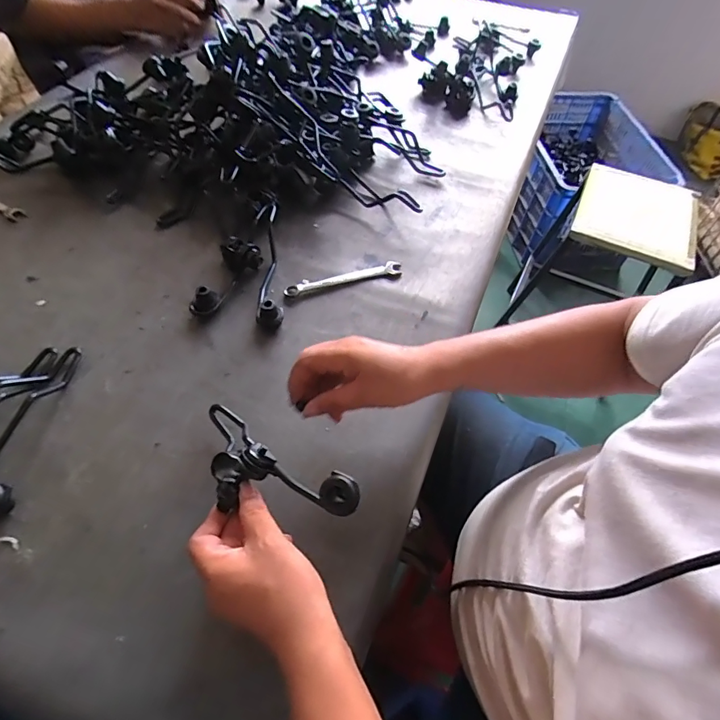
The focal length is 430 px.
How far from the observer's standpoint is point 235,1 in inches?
44.49

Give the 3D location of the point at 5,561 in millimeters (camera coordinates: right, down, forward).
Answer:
(-326, 186, 399)

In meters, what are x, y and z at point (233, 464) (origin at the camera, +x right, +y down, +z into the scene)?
(-0.112, 0.092, 0.382)

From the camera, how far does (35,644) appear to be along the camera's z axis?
1.193ft

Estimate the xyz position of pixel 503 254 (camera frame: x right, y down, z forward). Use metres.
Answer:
(0.531, -0.390, 1.609)

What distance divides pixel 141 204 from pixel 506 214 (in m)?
0.583

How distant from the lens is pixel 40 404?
484 mm

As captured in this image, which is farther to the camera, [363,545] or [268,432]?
[268,432]

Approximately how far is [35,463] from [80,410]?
0.066 metres

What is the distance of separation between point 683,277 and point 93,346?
116.1 cm

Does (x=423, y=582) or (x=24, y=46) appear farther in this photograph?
(x=24, y=46)

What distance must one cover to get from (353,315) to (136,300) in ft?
0.937

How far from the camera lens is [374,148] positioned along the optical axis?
0.762m

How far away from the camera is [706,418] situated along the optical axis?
25.5 cm

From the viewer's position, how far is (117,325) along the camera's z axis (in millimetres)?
547

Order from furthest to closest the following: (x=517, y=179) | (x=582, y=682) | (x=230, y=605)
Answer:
(x=517, y=179) → (x=230, y=605) → (x=582, y=682)

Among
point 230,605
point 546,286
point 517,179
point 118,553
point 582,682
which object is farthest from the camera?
point 546,286

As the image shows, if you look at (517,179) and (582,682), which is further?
(517,179)

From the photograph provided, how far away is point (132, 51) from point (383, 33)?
1.873ft

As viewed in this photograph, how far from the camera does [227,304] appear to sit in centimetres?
57.7

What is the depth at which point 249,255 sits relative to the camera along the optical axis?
585 millimetres

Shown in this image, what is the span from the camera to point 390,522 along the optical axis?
1.448 feet

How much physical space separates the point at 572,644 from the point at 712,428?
16.7 centimetres
